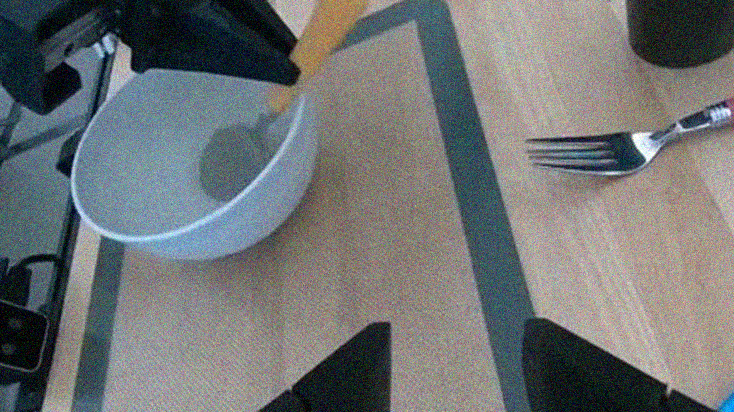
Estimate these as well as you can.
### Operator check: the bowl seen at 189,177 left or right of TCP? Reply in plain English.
It's left for the bowl seen at 189,177.

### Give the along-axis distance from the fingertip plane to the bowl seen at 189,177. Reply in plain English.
28.3cm or so.

